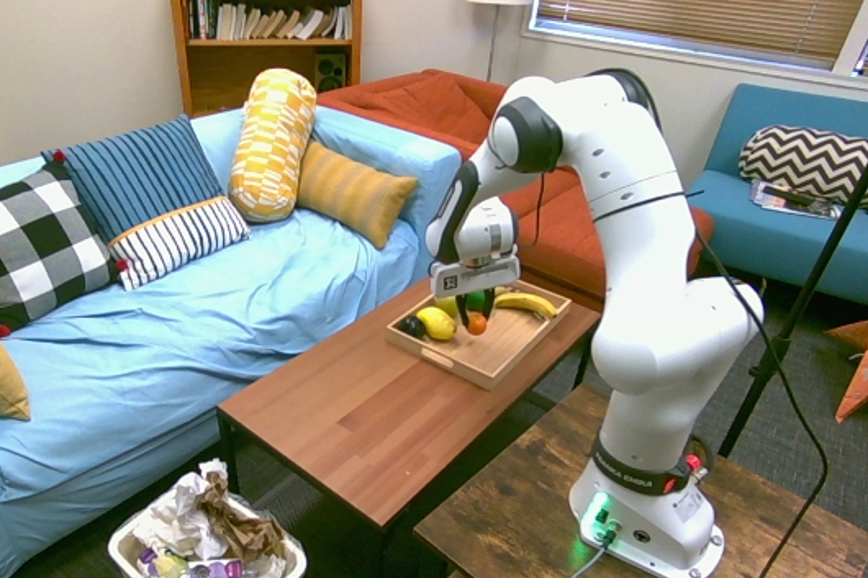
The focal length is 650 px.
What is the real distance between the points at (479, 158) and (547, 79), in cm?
17.4
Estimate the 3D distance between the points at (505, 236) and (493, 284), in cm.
20.5
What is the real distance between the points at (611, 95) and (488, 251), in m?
0.43
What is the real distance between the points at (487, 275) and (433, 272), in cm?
12.2
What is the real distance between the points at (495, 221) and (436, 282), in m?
0.21
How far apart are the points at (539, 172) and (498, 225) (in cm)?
19.2
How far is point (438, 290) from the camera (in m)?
1.42
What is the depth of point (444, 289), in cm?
141.9
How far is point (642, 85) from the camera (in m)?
0.88
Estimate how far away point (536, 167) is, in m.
1.05
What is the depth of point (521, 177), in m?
1.07
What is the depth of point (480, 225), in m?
1.24
